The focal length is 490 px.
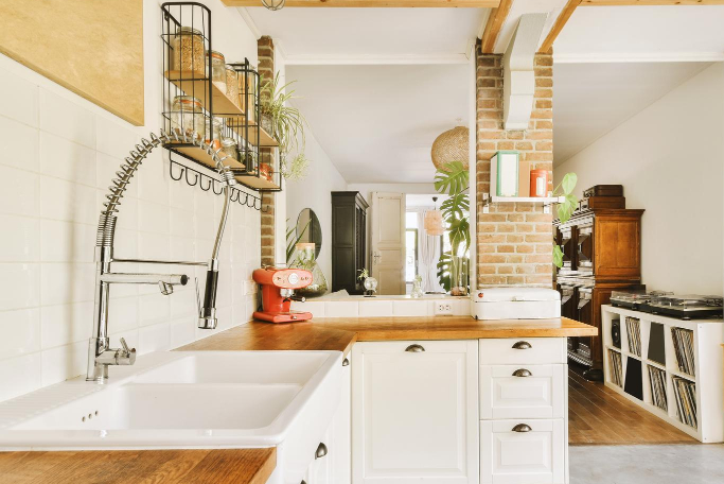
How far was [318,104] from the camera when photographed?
4.60 m

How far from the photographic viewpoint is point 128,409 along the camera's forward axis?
1238 mm

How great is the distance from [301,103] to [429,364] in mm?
3104

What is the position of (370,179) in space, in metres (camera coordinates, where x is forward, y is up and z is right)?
(8.51, 1.05, 0.19)

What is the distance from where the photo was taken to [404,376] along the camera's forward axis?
220cm

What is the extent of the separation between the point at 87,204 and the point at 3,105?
1.03 ft

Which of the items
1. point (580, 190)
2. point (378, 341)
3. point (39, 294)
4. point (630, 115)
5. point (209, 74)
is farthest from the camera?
point (580, 190)

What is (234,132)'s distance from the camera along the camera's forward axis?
242 cm

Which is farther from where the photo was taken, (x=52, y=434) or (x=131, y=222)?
(x=131, y=222)

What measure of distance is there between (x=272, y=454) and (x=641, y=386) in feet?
12.7

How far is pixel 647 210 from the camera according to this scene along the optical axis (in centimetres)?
448

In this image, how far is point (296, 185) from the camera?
5124 millimetres

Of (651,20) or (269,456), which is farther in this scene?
(651,20)

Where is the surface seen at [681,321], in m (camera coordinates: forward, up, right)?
(3.08, -0.54, 2.20)

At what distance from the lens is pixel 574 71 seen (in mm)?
3657

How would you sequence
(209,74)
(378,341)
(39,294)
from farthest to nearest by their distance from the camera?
(378,341) > (209,74) > (39,294)

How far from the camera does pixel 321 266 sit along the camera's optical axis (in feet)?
21.2

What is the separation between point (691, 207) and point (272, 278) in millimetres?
3357

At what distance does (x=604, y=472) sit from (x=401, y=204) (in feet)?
20.4

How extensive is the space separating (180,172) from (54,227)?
2.31ft

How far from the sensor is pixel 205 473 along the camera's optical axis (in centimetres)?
72

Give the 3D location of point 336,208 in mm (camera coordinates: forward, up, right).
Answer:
(7162, 463, -329)

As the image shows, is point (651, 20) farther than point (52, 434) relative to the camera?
Yes
